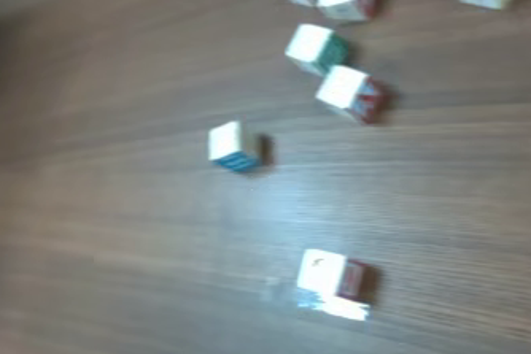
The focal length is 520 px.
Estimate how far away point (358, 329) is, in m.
0.363
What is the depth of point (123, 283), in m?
0.518
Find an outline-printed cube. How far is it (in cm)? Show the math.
Position in the image: (317, 50)
Endpoints: (293, 38), (342, 62)
Size in pixels = √((342 - 293)² + (62 - 38)²) = 55 px
Physical size ≈ 4.5 cm
Distance = focal length · physical size / size in pixels = 520 · 4.5 / 55 = 42.5 cm
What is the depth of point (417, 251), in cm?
35.3
